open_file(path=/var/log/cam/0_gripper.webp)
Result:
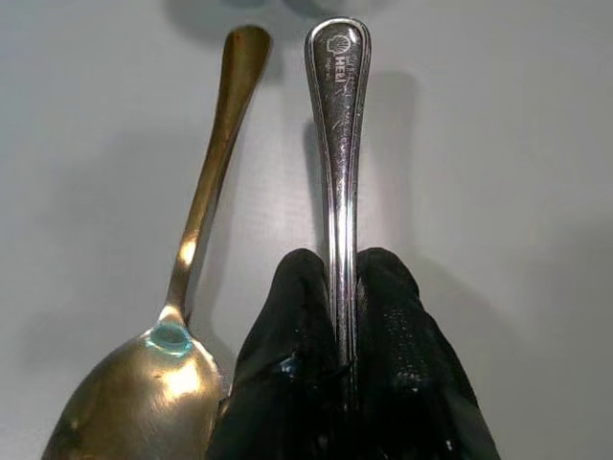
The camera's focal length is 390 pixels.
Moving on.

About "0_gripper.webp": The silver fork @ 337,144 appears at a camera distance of 10 cm.
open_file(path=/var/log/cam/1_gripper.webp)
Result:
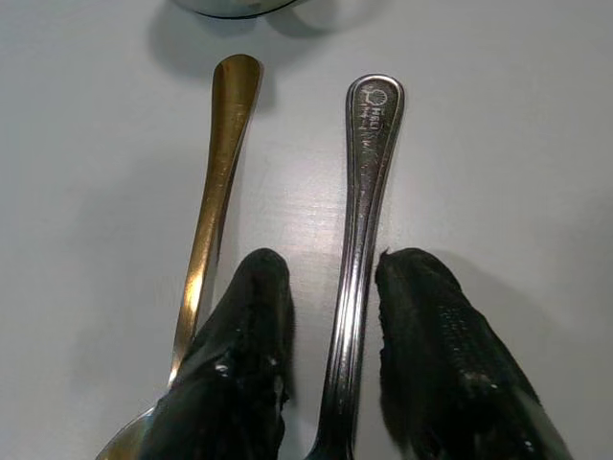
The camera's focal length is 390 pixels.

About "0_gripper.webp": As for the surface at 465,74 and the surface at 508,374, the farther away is the surface at 465,74.
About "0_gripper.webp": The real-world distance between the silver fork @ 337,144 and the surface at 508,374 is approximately 8 cm.
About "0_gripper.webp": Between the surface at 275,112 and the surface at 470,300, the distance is 9 cm.
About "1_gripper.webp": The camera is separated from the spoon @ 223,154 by 13 cm.
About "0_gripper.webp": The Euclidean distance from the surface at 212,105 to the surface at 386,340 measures 11 cm.
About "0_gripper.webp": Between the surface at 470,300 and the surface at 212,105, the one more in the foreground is the surface at 470,300.
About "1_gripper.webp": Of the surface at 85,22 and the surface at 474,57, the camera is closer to the surface at 474,57.
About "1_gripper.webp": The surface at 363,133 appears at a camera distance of 13 cm.
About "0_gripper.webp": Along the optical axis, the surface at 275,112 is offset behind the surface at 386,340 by 7 cm.
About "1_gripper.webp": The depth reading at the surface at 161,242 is 12 cm.
